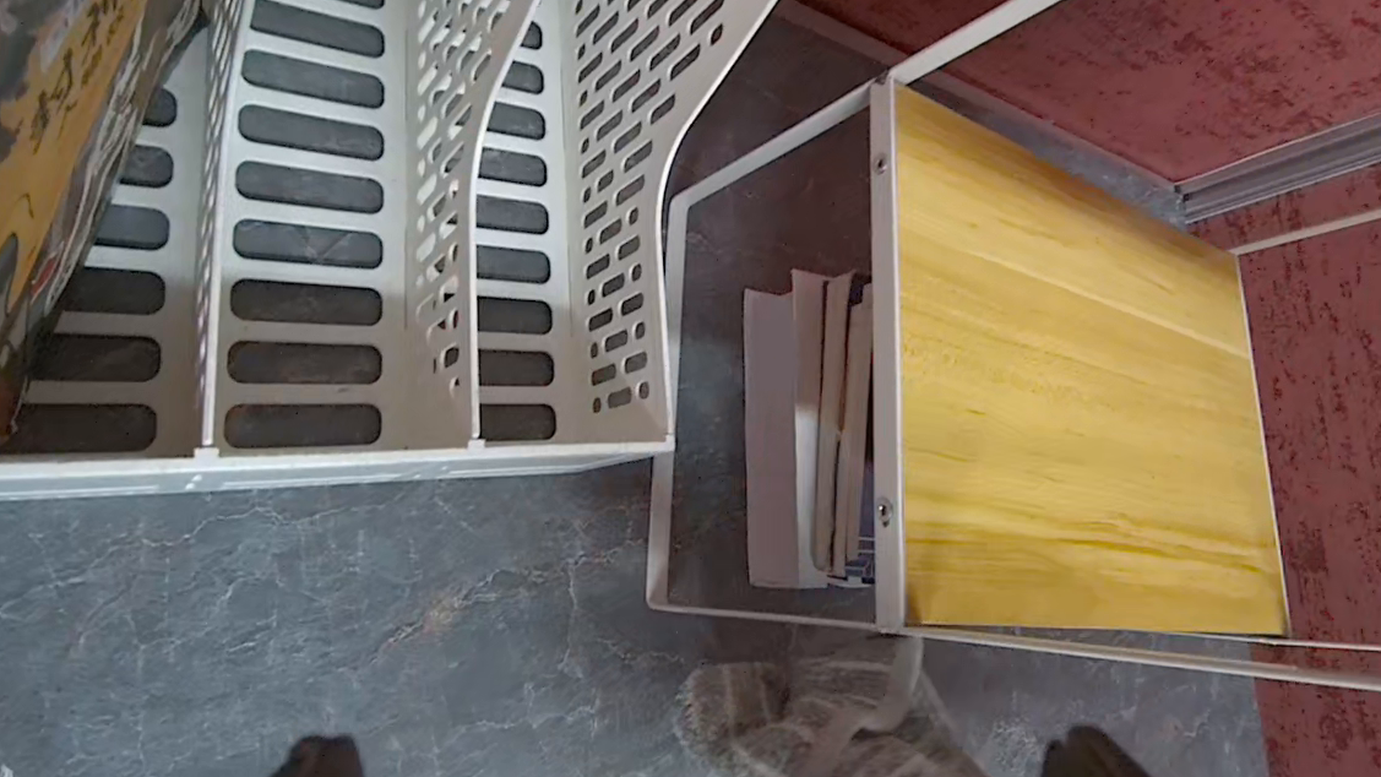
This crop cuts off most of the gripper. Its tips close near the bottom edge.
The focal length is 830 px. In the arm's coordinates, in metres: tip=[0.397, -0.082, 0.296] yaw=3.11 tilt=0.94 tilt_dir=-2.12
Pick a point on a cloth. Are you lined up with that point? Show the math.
Cloth: pixel (822, 735)
Going straight down, the gripper lands at: (287, 643)
Offset right in the picture ≈ 0.128 m
Offset up in the picture ≈ -0.021 m
Picture right, in the arm's axes = (cos(yaw), sin(yaw)) = (cos(3.11), sin(3.11)) = (-1.000, 0.032)
Picture up, in the arm's axes = (-sin(yaw), cos(yaw)) = (-0.032, -1.000)
Move = offset right × picture right + offset up × picture up = 0.128 × (-1.000, 0.032) + (-0.021) × (-0.032, -1.000) = (-0.127, 0.025) m
New position = tip + move = (0.397, -0.082) + (-0.127, 0.025) = (0.270, -0.057) m
Distance to move = √((-0.127)² + 0.025²) = 0.129 m
Lined up (within 0.02 m)? 0.129 ≥ 0.02, so no
